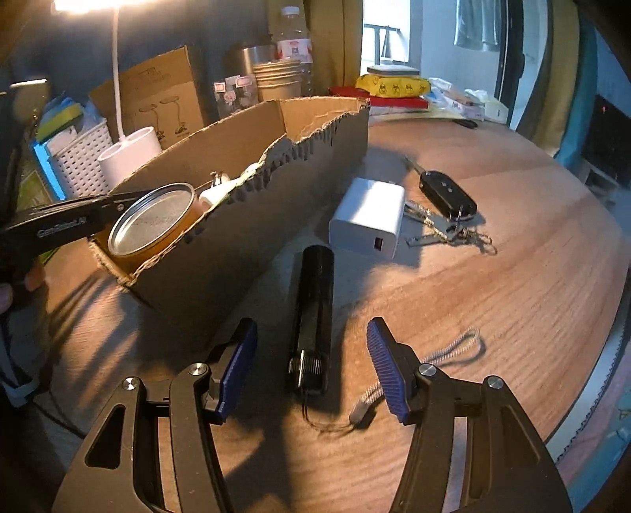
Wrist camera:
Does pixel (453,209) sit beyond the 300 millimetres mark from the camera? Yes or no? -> no
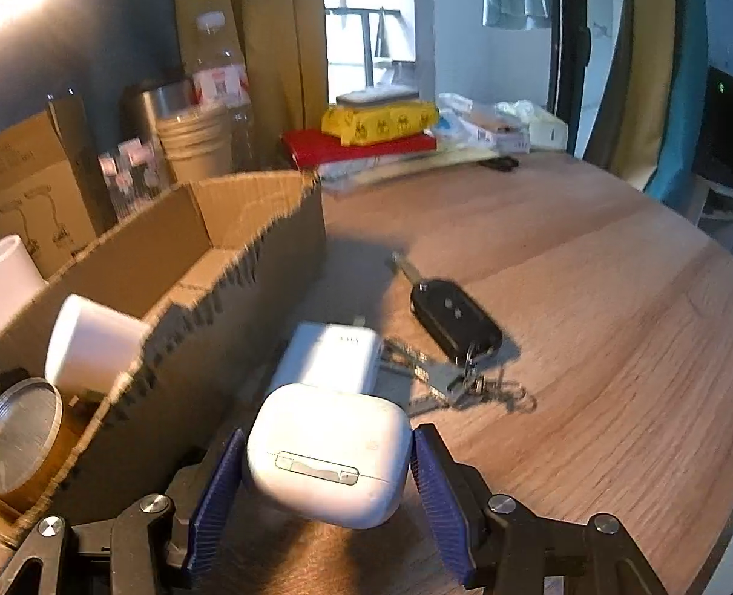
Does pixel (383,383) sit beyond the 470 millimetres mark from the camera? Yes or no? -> no
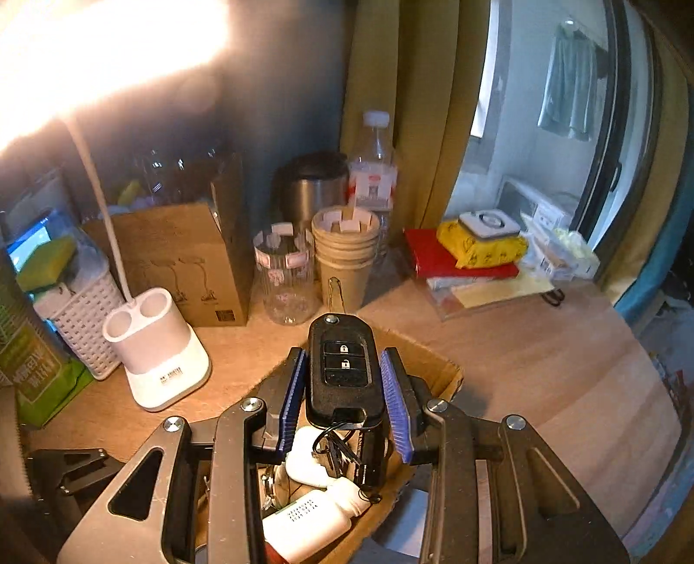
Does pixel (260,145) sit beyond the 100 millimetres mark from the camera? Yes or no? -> yes
